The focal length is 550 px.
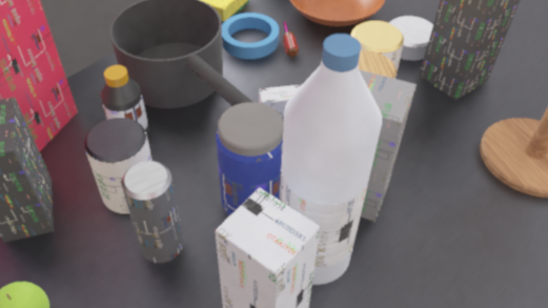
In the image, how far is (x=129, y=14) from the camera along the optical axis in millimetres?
861

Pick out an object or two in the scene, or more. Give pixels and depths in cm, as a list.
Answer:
- bottle (122, 97): 72.3 cm
- can (154, 210): 57.5 cm

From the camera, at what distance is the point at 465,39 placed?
0.792 metres

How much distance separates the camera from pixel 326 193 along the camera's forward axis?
1.693 feet

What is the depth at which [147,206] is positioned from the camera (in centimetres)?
56.8

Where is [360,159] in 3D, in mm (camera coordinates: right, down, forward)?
(76, 5, 490)

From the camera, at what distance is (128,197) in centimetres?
56.3

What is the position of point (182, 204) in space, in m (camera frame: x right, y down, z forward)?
(-0.121, 0.067, 0.716)

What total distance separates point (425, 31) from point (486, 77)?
124 millimetres

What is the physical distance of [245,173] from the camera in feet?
2.032

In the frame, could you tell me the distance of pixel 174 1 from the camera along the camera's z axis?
0.883m

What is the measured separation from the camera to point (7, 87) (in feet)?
2.212
